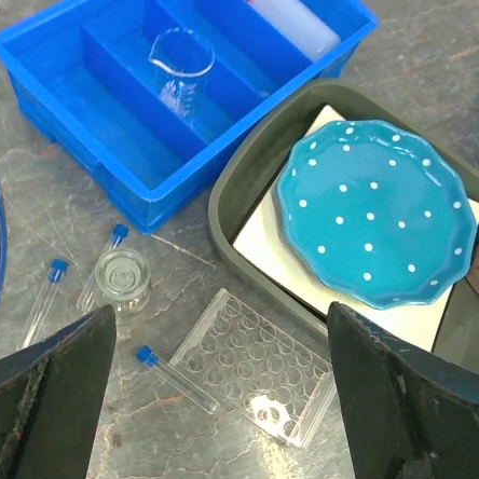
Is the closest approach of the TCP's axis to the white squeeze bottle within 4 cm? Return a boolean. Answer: false
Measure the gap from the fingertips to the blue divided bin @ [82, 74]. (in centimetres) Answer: roughly 39.1 cm
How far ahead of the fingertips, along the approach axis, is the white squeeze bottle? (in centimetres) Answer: roughly 42.7 cm
